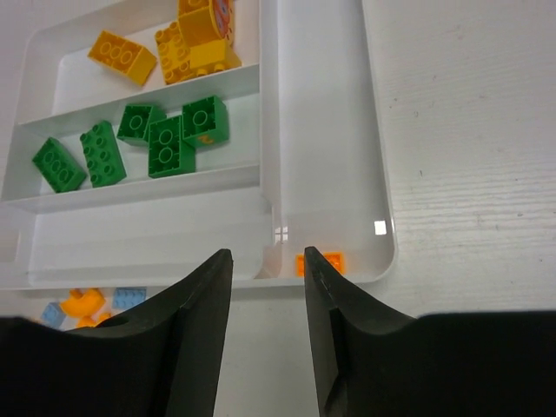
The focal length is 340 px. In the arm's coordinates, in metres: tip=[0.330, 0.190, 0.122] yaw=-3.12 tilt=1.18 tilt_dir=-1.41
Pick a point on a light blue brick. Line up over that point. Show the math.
Light blue brick: at (53, 316)
Spot straight below the gripper: (319, 276)
Gap right in the image ~ -0.233 m
Gap up in the image ~ -0.026 m
Image right, in the arm's axes = (cos(yaw), sin(yaw)) = (cos(-3.12), sin(-3.12)) = (-1.000, -0.022)
Image up, in the arm's axes = (-sin(yaw), cos(yaw)) = (0.022, -1.000)
Move = gap right * image right + gap up * image up = -0.233 * (-1.000, -0.022) + (-0.026) * (0.022, -1.000) = (0.232, 0.031) m
New position = tip + move = (0.330, 0.190) + (0.232, 0.031) = (0.562, 0.221) m
Length of the move = sqrt(0.232**2 + 0.031**2) = 0.234 m
Lined up before moving (within 0.02 m)? 0.234 >= 0.02, so no
